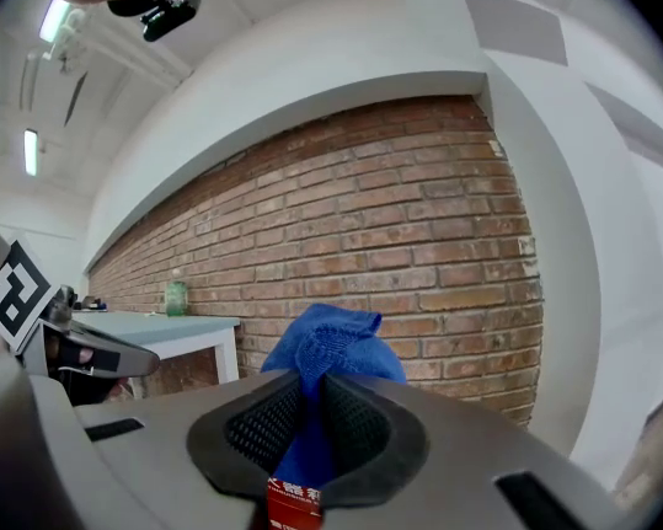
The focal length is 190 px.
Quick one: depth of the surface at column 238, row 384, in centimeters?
7.4 cm
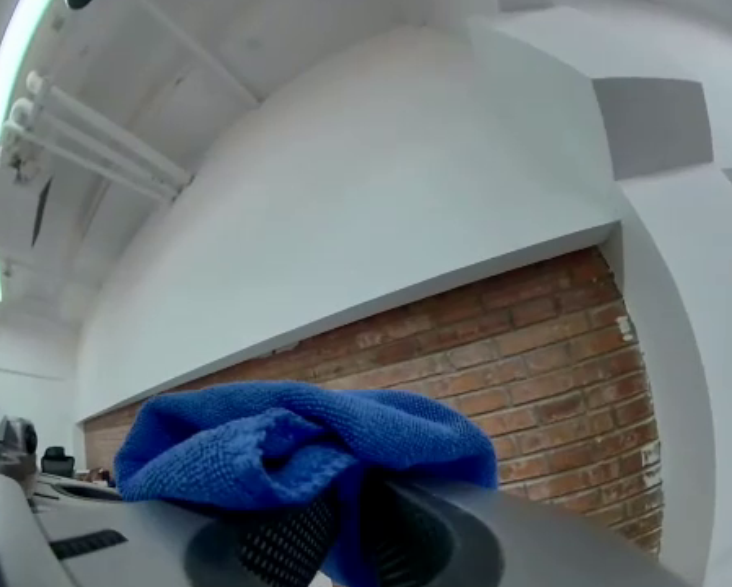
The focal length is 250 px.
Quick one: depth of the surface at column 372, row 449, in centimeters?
7.6 cm
